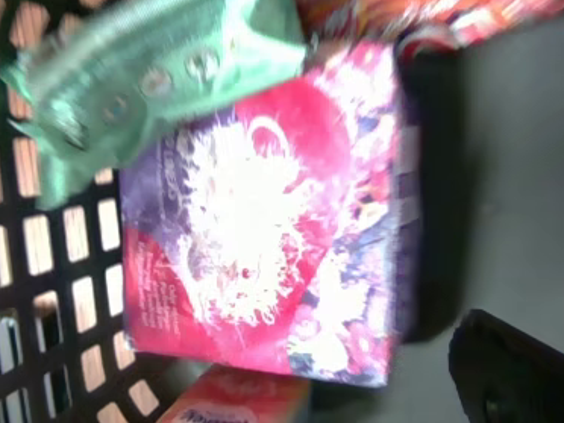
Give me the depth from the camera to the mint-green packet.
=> 182 mm.
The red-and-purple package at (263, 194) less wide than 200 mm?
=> Yep.
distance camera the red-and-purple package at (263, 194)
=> 191 mm.
